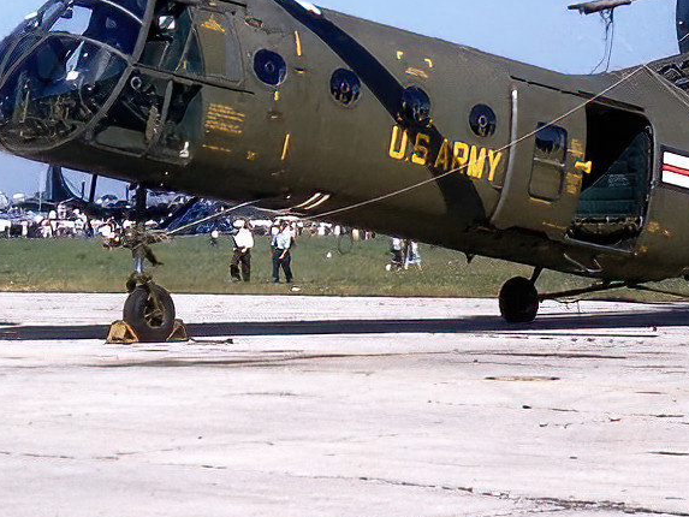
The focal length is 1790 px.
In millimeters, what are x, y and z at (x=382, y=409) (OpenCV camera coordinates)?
(307, 1196, 14261)

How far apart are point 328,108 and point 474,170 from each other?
2450 millimetres

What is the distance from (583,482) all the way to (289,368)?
7.60 metres

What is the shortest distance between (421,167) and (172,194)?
301 centimetres

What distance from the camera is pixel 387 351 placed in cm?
2031

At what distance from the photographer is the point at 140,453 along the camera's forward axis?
1156 cm

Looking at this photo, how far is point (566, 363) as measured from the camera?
61.6ft

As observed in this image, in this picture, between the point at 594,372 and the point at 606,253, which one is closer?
the point at 594,372

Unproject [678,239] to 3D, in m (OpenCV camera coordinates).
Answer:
(4.45, -0.25, 23.70)

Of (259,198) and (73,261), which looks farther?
(73,261)

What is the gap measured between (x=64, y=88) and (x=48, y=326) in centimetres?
728

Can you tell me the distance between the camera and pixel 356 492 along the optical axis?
1003cm

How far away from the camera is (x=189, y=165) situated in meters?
19.3

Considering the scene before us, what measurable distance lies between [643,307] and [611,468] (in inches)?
835

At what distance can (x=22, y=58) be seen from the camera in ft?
61.3

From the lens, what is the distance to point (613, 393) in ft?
51.4

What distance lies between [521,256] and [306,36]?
194 inches

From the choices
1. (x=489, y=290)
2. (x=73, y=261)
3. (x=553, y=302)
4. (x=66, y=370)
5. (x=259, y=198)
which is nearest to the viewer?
(x=66, y=370)

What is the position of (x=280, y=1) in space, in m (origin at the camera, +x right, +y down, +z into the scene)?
(-0.73, -2.95, 20.42)

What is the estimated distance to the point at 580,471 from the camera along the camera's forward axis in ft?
35.7

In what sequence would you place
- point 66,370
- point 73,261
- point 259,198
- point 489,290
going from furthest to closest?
point 73,261 → point 489,290 → point 259,198 → point 66,370

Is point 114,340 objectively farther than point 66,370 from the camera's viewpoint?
Yes

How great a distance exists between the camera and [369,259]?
74717 mm
